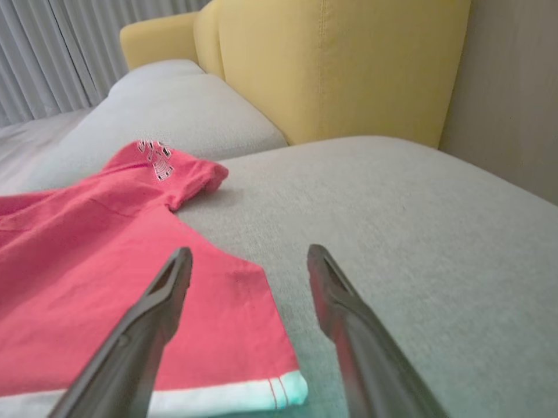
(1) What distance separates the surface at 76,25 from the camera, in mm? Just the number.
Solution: 2680
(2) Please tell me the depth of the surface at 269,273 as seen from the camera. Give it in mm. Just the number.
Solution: 201
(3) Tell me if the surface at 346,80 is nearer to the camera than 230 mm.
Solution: No
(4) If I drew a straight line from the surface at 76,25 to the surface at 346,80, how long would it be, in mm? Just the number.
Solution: 3391
